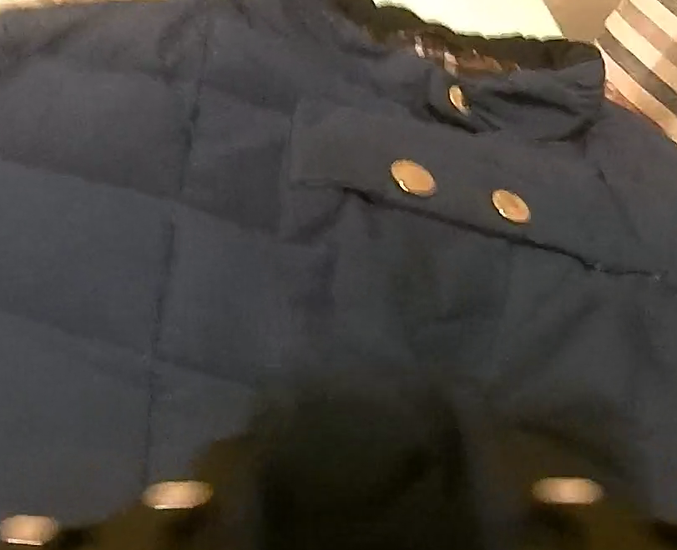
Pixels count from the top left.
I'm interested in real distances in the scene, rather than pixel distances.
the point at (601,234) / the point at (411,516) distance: 5.2 in
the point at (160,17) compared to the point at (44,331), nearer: the point at (44,331)
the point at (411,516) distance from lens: 4.5 in
